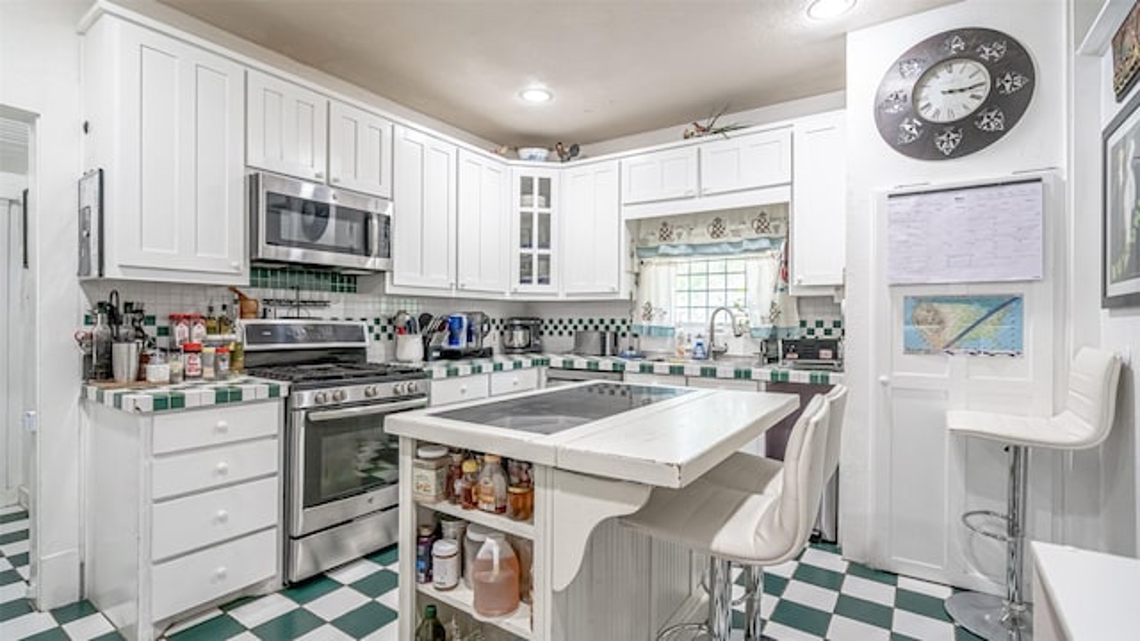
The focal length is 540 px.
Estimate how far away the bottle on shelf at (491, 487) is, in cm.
139.2
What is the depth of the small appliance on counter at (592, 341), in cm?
403.1
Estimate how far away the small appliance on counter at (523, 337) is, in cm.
418.8
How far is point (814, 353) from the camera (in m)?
3.084
